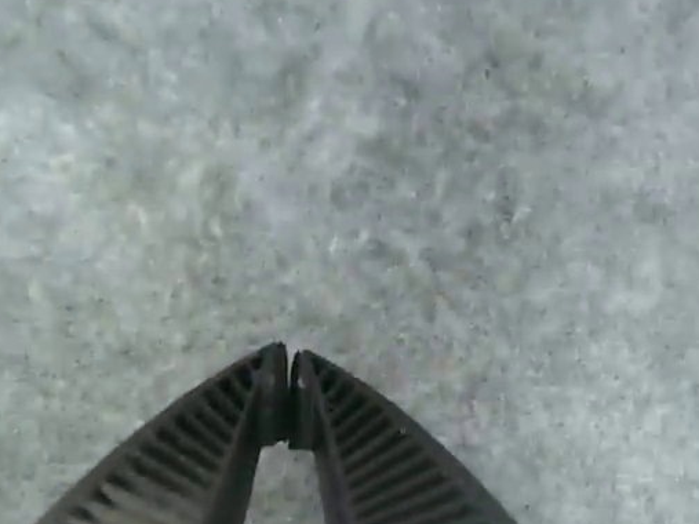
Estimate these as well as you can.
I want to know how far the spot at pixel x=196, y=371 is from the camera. About 12.7 cm.
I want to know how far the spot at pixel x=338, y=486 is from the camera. About 8.9 cm.
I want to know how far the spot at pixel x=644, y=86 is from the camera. About 15.7 cm.
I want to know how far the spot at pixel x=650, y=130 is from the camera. About 15.7 cm.
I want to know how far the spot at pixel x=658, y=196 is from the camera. About 15.7 cm.
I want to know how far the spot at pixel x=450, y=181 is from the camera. About 14.3 cm.
